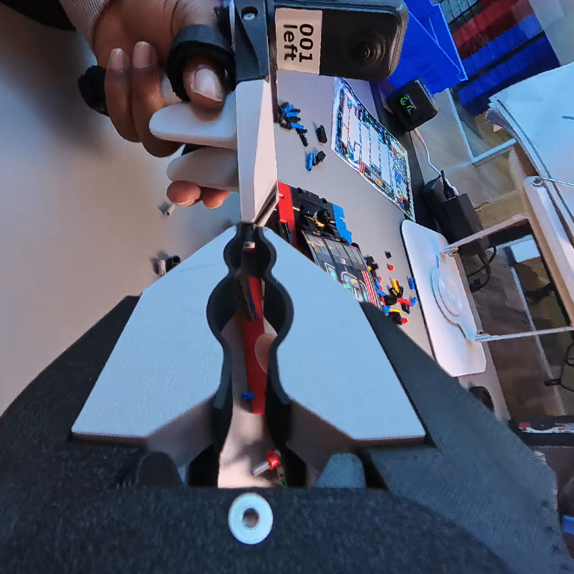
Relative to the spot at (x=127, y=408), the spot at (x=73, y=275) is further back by 14 centimetres.
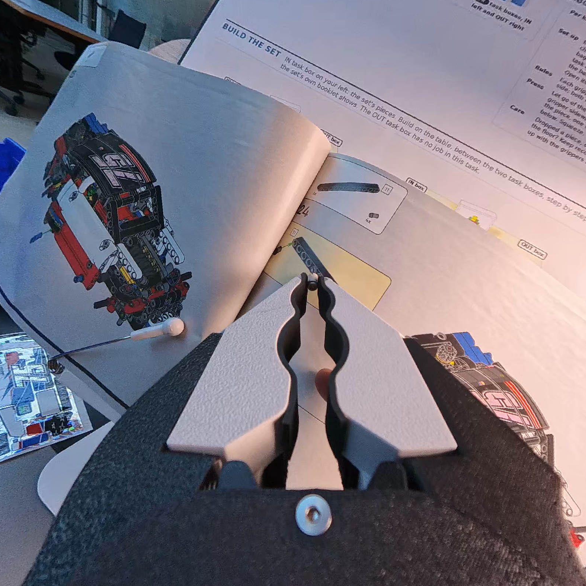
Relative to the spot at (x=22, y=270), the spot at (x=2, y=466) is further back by 6 centimetres.
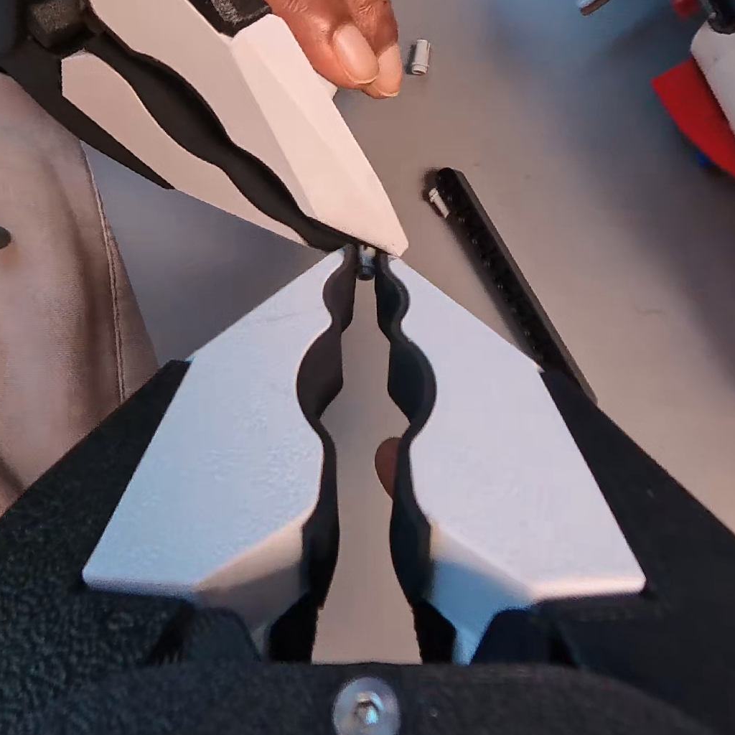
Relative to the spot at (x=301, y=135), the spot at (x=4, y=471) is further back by 13 centimetres.
